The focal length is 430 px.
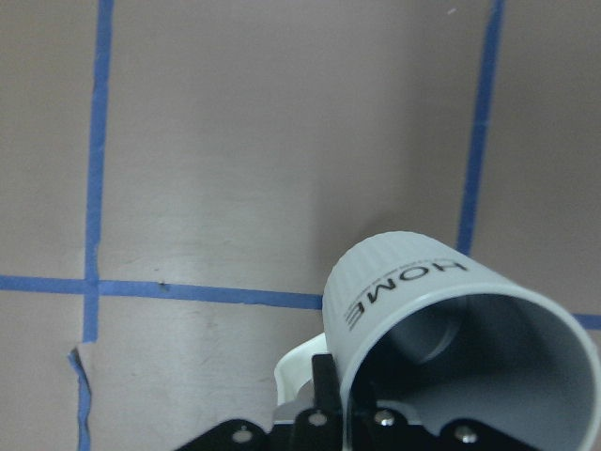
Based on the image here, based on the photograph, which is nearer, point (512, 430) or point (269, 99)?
point (512, 430)

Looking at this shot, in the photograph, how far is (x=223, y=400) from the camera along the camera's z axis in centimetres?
30.6

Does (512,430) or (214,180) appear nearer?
(512,430)

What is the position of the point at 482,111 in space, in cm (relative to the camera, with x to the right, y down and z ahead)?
(11.9, -7.6, 29.1)

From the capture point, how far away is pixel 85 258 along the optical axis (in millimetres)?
302

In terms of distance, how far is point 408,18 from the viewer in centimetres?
28.8

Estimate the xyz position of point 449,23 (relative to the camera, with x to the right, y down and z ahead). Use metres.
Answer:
(0.096, -0.133, 0.288)

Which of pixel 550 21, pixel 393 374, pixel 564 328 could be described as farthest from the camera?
pixel 550 21

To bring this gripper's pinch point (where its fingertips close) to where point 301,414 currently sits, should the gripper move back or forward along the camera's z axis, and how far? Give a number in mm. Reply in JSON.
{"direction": "back", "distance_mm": 45}

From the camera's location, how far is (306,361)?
0.839ft

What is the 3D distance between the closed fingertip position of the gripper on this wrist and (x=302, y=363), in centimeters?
10.1

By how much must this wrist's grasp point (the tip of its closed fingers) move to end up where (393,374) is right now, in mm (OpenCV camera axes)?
(32, 15, 54)

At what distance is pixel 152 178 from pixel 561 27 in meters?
0.292

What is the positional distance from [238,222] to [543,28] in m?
0.241

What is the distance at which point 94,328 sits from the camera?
0.305 metres

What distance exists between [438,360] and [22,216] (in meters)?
0.285

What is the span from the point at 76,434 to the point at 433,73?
0.355 m

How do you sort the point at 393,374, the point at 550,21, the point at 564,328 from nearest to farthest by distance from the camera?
the point at 564,328
the point at 393,374
the point at 550,21

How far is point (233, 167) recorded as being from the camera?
297 mm

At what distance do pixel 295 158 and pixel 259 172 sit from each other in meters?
0.026

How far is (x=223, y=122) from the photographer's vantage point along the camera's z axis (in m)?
0.295

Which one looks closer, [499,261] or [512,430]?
[512,430]

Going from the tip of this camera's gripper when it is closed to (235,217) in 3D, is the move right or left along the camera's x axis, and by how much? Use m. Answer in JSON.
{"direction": "left", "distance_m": 0.060}

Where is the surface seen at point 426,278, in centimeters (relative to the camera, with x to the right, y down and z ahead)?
(4.2, 1.9, 15.0)

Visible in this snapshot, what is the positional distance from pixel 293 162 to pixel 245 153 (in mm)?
33

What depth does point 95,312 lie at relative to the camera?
0.304 metres

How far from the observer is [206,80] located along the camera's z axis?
0.293 meters
